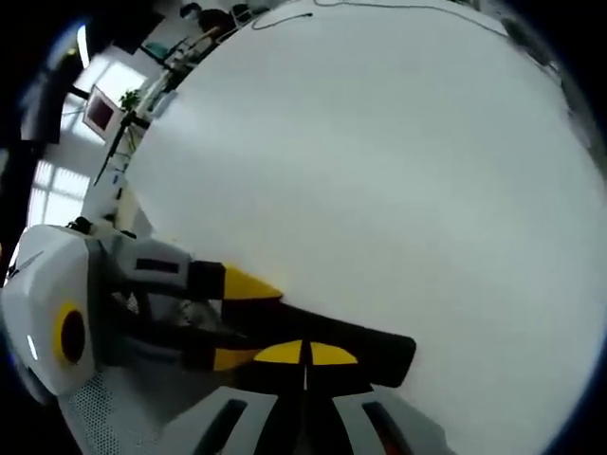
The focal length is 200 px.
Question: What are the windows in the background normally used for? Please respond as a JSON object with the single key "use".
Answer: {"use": "letting in daylight"}

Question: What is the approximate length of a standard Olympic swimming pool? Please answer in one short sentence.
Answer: A standard Olympic swimming pool is 50 metres long.

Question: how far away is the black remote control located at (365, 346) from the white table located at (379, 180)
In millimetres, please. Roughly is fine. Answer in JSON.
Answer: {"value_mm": 118}

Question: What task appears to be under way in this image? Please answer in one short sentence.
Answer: A long black object appears to be being passed between two robotic grippers.

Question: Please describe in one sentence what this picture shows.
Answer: The picture shows a wide-angle view of two grippers with yellow tips around an elongated black object above a large white table, with windows and clutter in the background.

